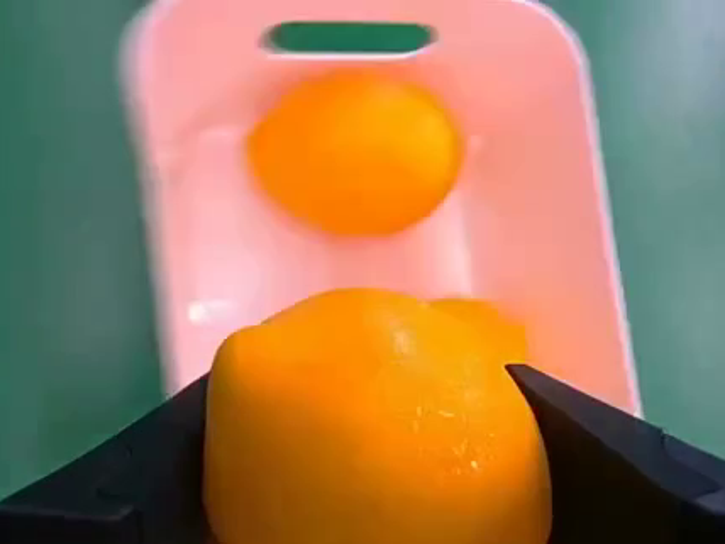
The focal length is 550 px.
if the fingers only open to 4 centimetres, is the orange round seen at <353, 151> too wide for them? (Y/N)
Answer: Y.
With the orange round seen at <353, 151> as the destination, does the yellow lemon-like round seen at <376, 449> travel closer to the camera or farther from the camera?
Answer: Farther.
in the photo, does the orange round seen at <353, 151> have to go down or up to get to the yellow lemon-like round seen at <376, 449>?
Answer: Down.
